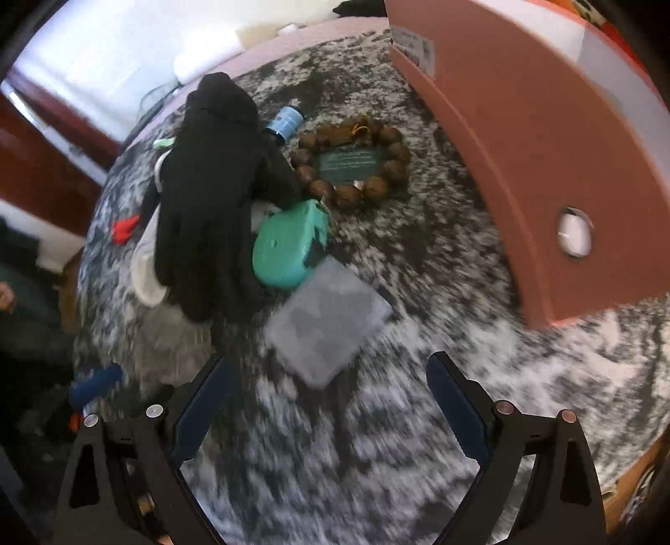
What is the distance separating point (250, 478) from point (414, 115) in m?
0.34

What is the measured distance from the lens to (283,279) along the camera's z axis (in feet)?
0.71

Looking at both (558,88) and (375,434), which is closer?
(558,88)

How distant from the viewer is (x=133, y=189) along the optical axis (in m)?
0.33

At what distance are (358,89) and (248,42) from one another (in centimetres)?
27.8

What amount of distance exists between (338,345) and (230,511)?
0.582 feet

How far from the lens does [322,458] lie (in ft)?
0.64

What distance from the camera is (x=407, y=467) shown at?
0.18 meters

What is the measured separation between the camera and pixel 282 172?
22.1 cm

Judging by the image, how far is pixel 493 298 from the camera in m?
0.19

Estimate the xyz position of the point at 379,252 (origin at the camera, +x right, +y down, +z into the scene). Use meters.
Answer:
(0.029, -0.029, 0.218)

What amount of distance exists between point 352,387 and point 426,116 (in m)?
0.24

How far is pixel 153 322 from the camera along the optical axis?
10.32 inches

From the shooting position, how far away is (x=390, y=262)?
0.21m

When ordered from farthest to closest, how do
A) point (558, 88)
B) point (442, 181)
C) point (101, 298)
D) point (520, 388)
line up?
1. point (101, 298)
2. point (442, 181)
3. point (520, 388)
4. point (558, 88)

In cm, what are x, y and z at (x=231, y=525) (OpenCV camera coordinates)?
(-9.4, 20.4, 19.5)

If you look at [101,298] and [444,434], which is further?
[101,298]

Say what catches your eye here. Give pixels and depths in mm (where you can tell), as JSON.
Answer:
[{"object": "dark green card", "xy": [351, 164], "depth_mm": 242}, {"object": "black glove", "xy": [214, 188]}, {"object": "clear square case", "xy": [328, 320]}, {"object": "bead bracelet", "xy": [379, 186]}, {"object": "pink box", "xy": [524, 137]}, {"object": "teal case", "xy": [289, 245], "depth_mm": 217}]
